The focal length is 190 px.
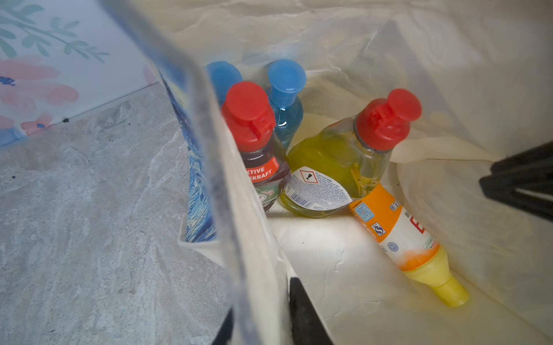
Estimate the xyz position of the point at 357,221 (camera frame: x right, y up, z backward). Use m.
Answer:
(0.125, -0.063, -0.284)

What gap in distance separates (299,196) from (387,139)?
0.11 metres

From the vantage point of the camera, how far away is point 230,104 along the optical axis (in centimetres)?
10.2

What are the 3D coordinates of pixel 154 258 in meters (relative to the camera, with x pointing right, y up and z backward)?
(-0.151, -0.099, -0.248)

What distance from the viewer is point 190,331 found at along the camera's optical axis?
0.23 metres

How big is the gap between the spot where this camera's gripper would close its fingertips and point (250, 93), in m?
0.09

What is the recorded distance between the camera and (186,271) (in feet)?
0.81

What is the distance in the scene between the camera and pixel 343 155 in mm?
157

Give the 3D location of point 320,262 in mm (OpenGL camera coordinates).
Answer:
(67, -112, -267)

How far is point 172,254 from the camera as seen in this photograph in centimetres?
25.1

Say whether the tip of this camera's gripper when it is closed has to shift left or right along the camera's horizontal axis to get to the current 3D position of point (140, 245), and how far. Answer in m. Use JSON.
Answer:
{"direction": "left", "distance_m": 0.171}

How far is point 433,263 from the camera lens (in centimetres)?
23.2

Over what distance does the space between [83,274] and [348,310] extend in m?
0.33

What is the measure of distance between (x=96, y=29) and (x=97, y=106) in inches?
4.46

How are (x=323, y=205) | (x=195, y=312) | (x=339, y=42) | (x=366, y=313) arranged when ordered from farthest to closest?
(x=366, y=313) → (x=195, y=312) → (x=323, y=205) → (x=339, y=42)

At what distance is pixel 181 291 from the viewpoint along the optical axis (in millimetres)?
241

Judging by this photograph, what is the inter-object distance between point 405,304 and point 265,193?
259 mm

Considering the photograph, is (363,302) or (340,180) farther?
(363,302)

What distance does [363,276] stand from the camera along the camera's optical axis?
0.27 meters

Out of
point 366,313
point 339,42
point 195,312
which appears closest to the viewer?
point 339,42

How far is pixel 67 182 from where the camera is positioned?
26.1 cm

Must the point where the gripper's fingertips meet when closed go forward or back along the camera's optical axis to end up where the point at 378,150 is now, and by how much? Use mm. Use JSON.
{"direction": "forward", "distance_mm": 44}

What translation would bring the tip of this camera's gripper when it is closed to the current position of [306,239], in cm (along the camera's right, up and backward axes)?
(4.6, -3.2, -17.3)

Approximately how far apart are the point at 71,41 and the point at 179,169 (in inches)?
7.61

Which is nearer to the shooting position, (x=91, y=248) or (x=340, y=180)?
(x=340, y=180)

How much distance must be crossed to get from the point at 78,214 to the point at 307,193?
0.969 ft

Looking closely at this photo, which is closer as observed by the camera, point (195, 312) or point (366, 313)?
point (195, 312)
